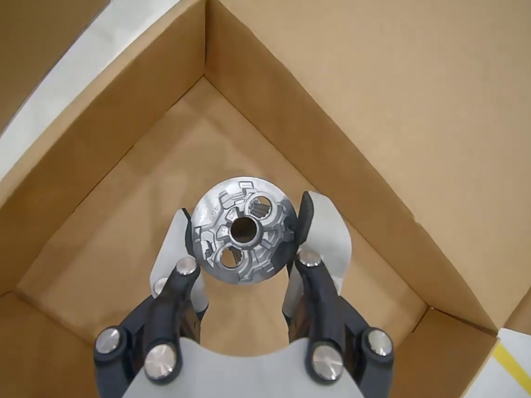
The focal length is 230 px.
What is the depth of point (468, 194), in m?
0.134
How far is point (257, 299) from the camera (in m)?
0.179
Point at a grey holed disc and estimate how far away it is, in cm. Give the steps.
Position in the image: (242, 231)
Endpoints: (243, 177), (243, 283)
Apparent size = 283 − 177 = 106 px
Actual size ≈ 5.6 cm
Distance from the camera = focal length × actual size ÷ apparent size = 230 × 5.6 ÷ 106 = 12.2 cm
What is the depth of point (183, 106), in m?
0.170
